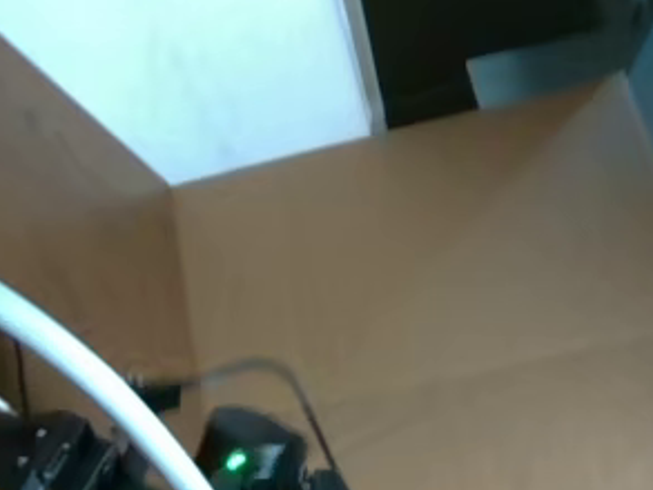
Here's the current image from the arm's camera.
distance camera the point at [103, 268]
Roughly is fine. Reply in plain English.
That's 0.89 meters.

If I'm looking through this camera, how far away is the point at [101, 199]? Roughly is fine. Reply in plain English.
Somewhere near 0.93 meters.

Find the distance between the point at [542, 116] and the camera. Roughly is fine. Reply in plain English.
1.19 meters from the camera.

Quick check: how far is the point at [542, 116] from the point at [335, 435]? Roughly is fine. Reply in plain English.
Looks like 0.60 meters.

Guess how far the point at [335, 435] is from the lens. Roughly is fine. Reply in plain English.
That's 1.09 meters.

